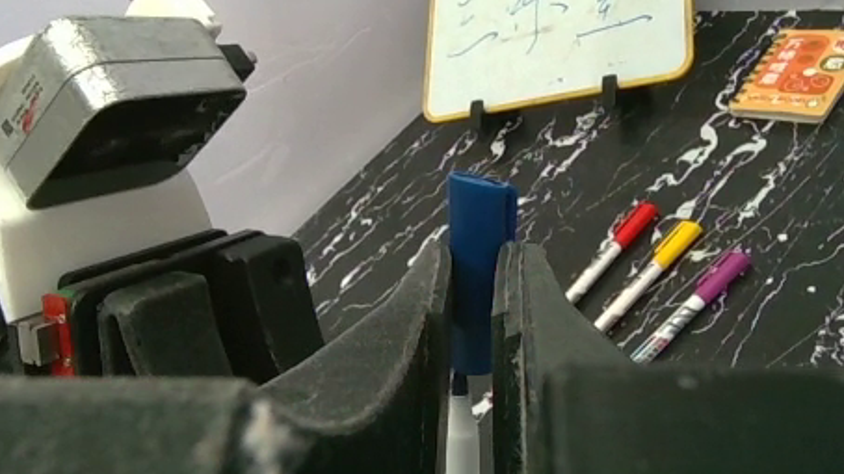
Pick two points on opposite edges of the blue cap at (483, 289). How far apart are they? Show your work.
Real span ~ 4.0 cm
Edges: (483, 177), (483, 374)
Apparent span = 374 - 177 = 197 px
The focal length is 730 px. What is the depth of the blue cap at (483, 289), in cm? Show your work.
Distance from the camera = focal length * real span / apparent span = 730 * 4.0 / 197 = 14.8 cm
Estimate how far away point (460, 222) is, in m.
0.14
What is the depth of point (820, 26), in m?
0.63
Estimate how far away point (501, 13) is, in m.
0.75
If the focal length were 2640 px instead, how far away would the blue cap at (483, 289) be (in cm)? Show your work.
Distance from the camera = focal length * real span / apparent span = 2640 * 4.0 / 197 = 53.6 cm
